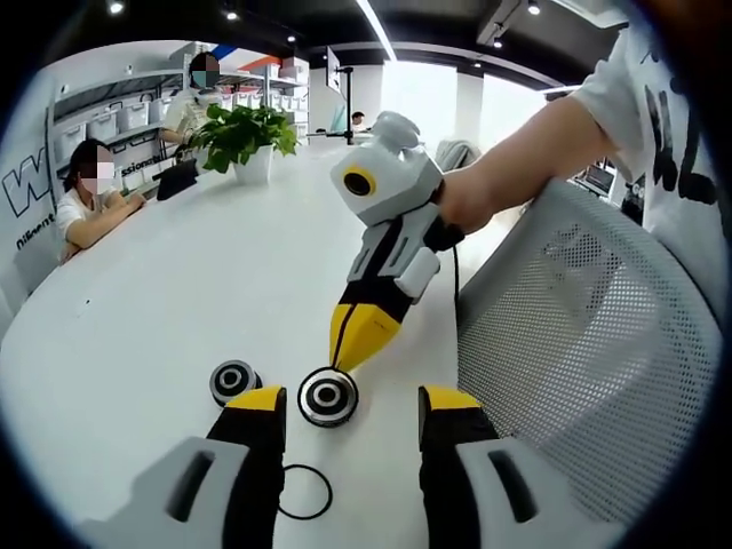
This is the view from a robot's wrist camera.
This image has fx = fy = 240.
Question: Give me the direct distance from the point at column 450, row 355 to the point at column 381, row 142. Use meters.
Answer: 0.196 meters

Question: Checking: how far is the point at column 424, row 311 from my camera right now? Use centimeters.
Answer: 26.4 centimeters

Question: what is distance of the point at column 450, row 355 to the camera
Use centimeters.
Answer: 21.6 centimeters

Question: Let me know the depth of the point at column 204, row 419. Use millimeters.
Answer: 144 millimeters

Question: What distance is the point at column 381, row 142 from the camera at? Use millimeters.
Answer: 157 millimeters

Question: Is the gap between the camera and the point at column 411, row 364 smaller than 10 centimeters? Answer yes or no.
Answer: No

